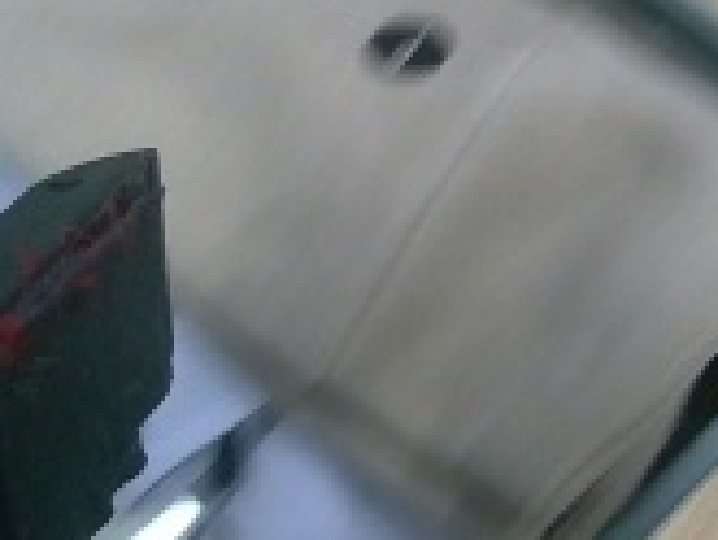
Prompt: How far back from the lens is pixel (502, 437)?
(A) 14 cm (B) 26 cm
Response: A

Prompt: What depth does the camera see pixel (472, 289) at?
(A) 9 cm (B) 15 cm (C) 25 cm
Response: B

Prompt: Estimate how far from the lens pixel (84, 6) is.
(A) 29 cm (B) 47 cm (C) 77 cm (D) 17 cm
Response: D

Prompt: Find the distance between pixel (263, 32) and the camera.
(A) 17 cm (B) 24 cm (C) 48 cm (D) 34 cm
Response: A

